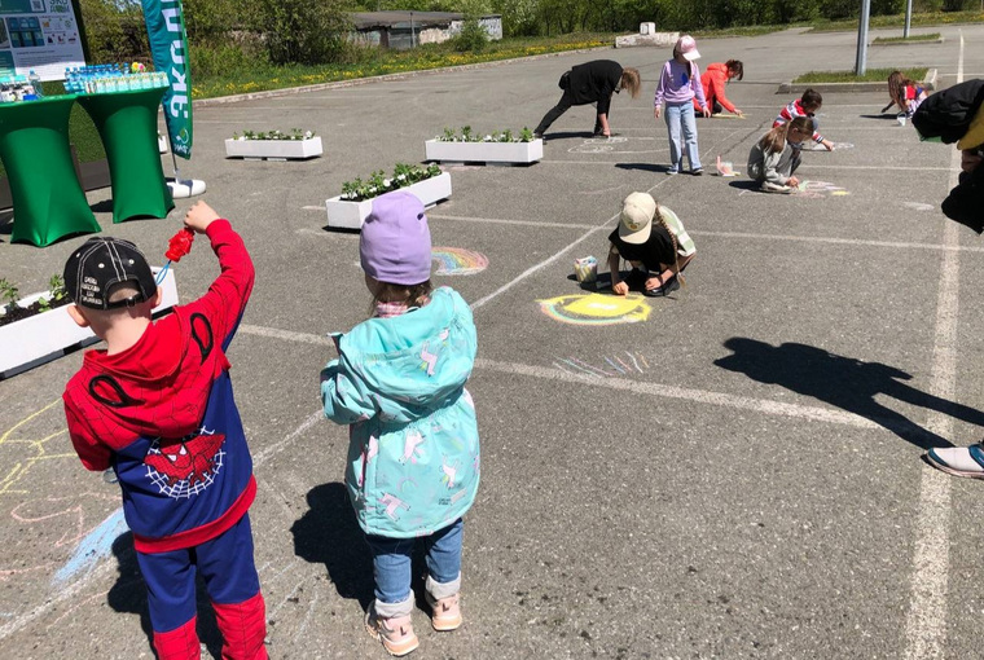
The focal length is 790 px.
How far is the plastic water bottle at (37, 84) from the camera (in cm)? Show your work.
Endpoints: (31, 68), (40, 97)
True size ≈ 36.2 cm
Size in the image = √((40 - 31)² + (97 - 68)²) = 30 px
Distance = focal length × true size / size in the image = 790 × 36.2 / 30 = 953.3 cm
